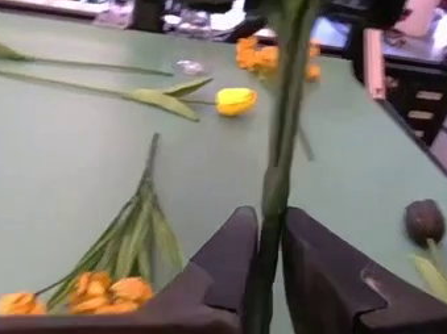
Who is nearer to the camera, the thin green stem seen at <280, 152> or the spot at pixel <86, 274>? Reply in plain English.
Of the thin green stem seen at <280, 152> and the spot at pixel <86, 274>, the camera is closer to the thin green stem seen at <280, 152>.

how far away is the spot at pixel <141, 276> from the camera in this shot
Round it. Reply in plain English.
The scene depth at the spot at pixel <141, 276> is 29 cm.

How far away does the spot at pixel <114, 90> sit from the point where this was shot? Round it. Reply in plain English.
The distance from the camera to the spot at pixel <114, 90> is 53 cm.

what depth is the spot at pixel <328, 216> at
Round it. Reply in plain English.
The spot at pixel <328, 216> is at a depth of 40 cm.

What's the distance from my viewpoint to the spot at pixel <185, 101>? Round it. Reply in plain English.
Looking through the camera, the spot at pixel <185, 101> is about 54 cm away.

